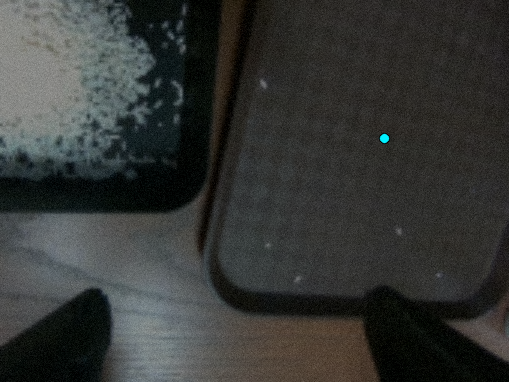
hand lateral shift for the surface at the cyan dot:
11.3cm right
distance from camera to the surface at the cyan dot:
28.3cm
